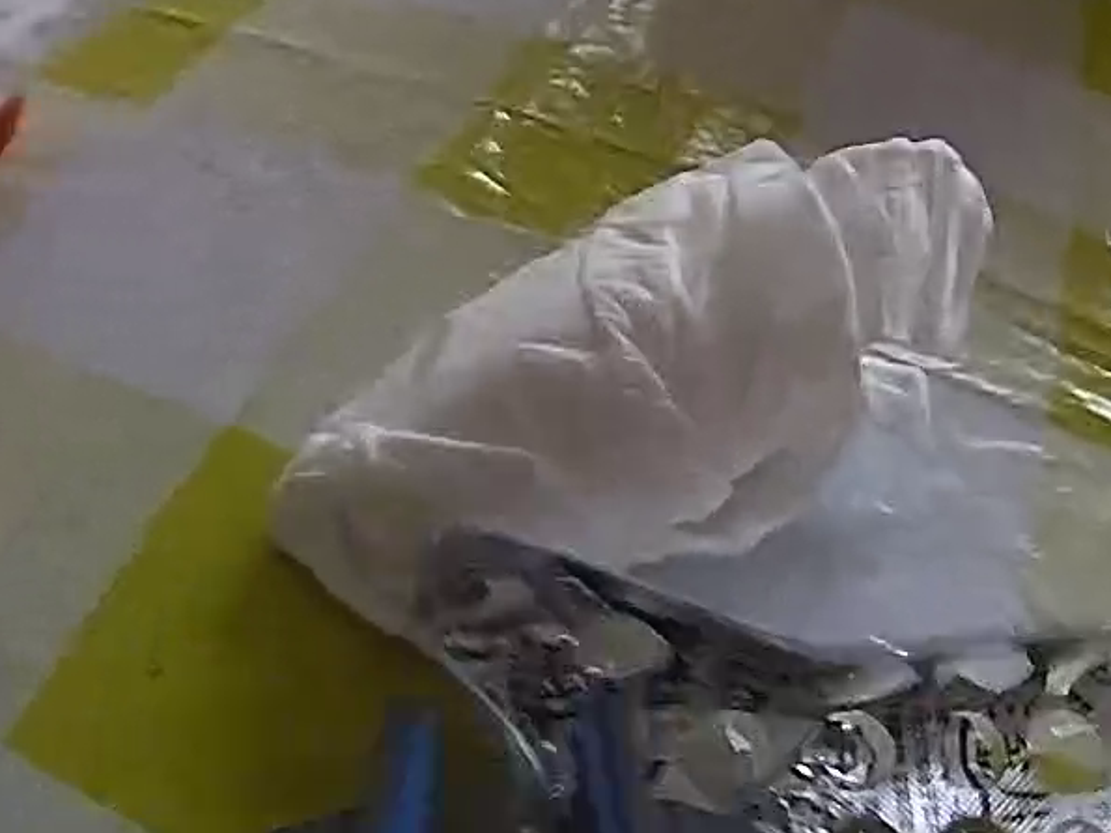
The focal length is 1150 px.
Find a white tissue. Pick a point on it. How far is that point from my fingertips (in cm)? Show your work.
Where the fingertips would meet: pixel (514, 758), depth ≈ 12.9 cm
White tissue: pixel (654, 389), depth ≈ 13.5 cm
Ahead = object depth - fingertip depth = 13.5 - 12.9 = 0.6 cm
Right of the fingertips ≈ 1.7 cm
Down from the fingertips ≈ -4.3 cm
Total distance = sqrt(ahead^2 + right^2 + down^2) = sqrt(0.6^2 + 1.7^2 + (-4.3)^2) = 4.7 cm
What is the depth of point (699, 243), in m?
0.14
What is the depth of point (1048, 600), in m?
0.15
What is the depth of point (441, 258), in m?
0.18
